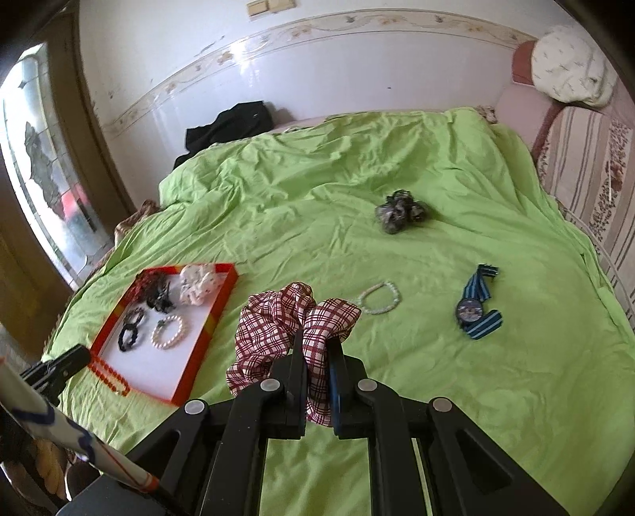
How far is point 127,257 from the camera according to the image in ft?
1.908

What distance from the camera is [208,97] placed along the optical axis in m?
0.715

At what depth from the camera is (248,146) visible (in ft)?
2.008

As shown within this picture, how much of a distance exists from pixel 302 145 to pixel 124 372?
2.024 feet

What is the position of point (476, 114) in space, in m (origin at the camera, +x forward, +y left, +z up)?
(0.380, -0.380, 0.372)

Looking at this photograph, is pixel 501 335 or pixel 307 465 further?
pixel 501 335

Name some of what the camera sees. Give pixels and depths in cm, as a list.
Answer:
- soft checked cloth scrunchie (290, 322): 13.0 cm
- smooth-floored card tray (206, 330): 32.9 cm

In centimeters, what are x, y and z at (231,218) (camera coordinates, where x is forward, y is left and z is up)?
(61.4, 21.8, 15.0)

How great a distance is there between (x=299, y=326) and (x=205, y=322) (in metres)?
0.253

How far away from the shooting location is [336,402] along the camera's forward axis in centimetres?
7.0

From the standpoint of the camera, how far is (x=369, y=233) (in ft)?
1.473

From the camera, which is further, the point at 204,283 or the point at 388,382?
the point at 204,283

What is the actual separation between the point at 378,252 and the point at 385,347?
0.180 meters

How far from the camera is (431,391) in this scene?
0.718 ft

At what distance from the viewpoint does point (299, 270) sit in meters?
0.406

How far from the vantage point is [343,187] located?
0.526 m

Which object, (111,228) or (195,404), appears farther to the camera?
(111,228)

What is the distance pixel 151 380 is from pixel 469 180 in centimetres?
66.7
